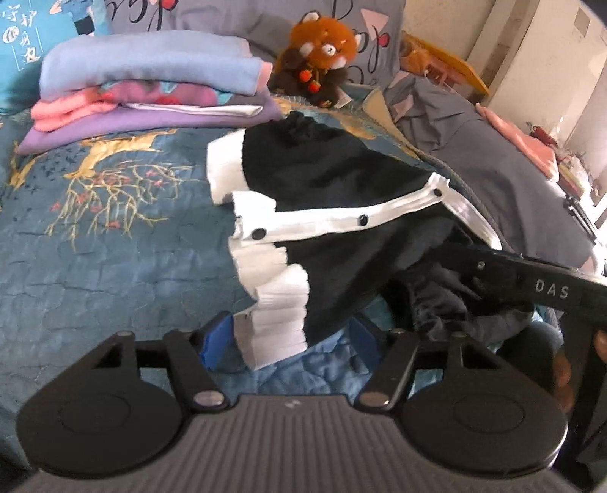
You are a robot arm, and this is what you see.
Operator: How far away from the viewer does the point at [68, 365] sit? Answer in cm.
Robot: The camera is 12.6 centimeters from the point at [68, 365].
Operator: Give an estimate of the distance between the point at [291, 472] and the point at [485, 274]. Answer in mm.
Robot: Around 164 millimeters, point to point.
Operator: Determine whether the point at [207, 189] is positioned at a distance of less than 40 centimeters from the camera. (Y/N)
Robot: Y
